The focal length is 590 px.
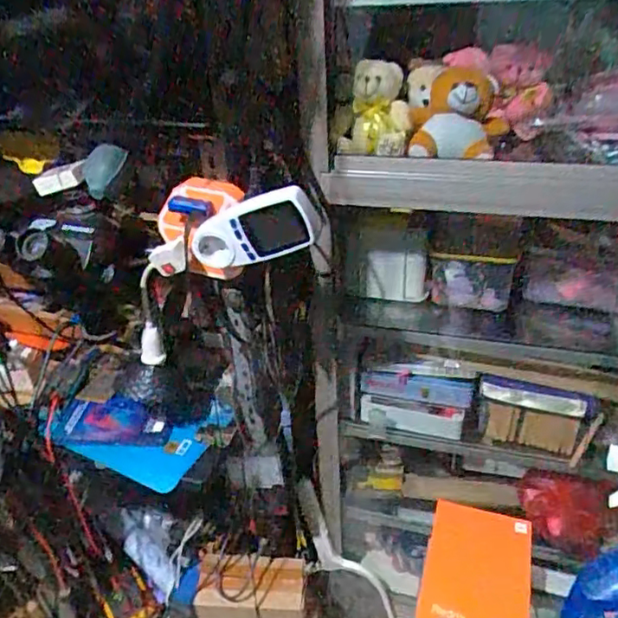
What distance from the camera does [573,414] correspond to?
1.000 metres

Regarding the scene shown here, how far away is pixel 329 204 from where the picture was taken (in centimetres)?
91.5

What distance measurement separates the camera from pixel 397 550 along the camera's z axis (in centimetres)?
142.1

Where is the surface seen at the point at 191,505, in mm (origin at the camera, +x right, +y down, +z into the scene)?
(-252, 423, 1264)

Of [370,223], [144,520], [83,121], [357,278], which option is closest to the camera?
[83,121]

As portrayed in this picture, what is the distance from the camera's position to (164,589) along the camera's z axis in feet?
4.174

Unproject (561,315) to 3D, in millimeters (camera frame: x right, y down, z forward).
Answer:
(440, 11, 1027)

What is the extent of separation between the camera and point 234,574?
1.147 metres

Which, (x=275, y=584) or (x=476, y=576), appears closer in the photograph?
(x=476, y=576)

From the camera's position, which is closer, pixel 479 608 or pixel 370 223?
pixel 479 608

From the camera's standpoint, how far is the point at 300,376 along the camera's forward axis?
3.578ft

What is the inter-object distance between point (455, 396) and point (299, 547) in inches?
17.24

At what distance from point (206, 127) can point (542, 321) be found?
687 millimetres

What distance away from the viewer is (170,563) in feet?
4.187

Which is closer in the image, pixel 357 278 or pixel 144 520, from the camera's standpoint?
pixel 357 278

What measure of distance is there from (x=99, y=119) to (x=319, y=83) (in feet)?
0.923

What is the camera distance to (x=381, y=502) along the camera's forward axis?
1275 mm

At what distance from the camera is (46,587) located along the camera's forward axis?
3.442 ft

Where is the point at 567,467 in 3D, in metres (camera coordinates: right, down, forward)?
(0.458, 0.282, 1.043)

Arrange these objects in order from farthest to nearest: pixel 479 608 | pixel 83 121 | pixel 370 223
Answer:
pixel 370 223, pixel 83 121, pixel 479 608

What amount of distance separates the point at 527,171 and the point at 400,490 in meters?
0.762

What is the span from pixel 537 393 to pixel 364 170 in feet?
1.622

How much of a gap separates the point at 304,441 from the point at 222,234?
56.6 centimetres
